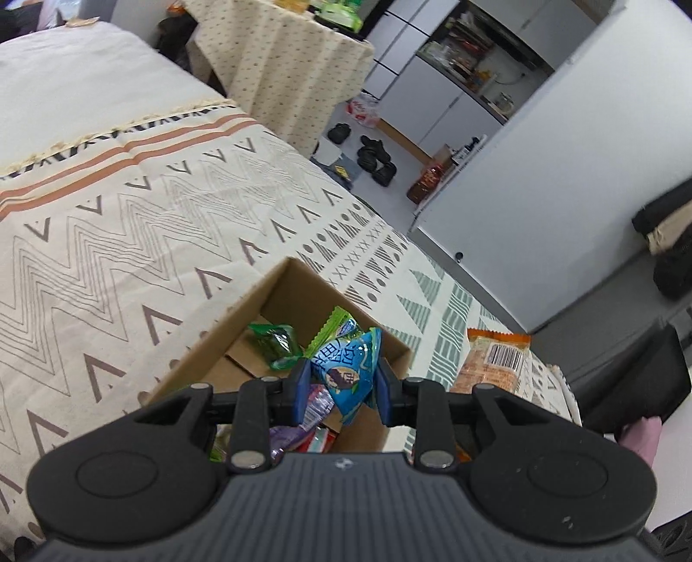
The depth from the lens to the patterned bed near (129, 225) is 31.9 cm.
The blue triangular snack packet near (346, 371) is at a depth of 13.8 cm.
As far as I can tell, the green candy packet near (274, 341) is 29.7 cm from the camera.
